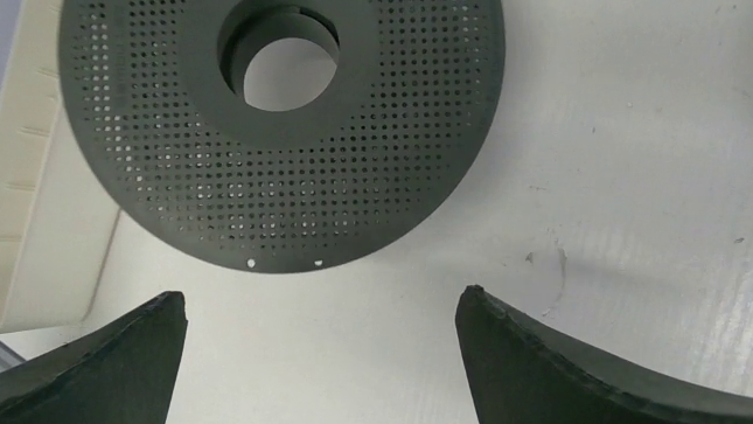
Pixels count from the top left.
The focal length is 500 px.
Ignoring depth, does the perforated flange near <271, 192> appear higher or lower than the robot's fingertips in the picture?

In the picture, the perforated flange near <271, 192> appears higher than the robot's fingertips.

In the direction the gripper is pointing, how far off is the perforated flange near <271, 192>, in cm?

For the fingertips to be even with the perforated flange near <271, 192>, the arm must advance 6.9 cm.

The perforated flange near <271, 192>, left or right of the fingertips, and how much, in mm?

The left-right offset of the perforated flange near <271, 192> with respect to the end effector is 19 mm to the left.

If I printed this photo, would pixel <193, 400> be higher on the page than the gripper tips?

No.

